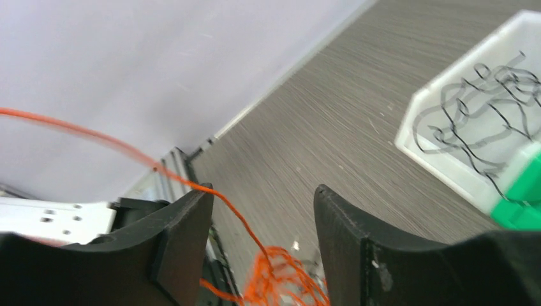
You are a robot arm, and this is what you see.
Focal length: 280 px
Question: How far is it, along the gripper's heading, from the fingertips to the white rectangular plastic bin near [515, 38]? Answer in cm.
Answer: 20

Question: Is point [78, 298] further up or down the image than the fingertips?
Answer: down

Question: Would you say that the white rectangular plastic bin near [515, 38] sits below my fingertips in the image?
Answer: no

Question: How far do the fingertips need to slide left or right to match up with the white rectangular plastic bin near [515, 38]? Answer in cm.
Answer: 27 to the right

